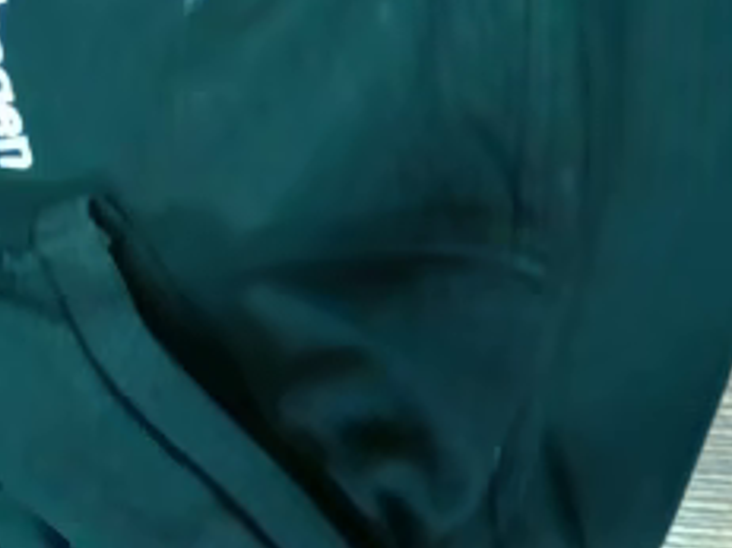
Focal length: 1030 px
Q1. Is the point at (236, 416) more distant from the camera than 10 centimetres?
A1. yes

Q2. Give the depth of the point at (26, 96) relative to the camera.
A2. 26.3 centimetres

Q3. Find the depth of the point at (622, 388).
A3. 26.3 centimetres

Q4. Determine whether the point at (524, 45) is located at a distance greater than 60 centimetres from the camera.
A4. no

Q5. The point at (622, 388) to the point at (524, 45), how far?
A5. 9.0 centimetres

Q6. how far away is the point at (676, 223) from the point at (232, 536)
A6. 13.6 centimetres

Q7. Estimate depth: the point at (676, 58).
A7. 24.2 centimetres

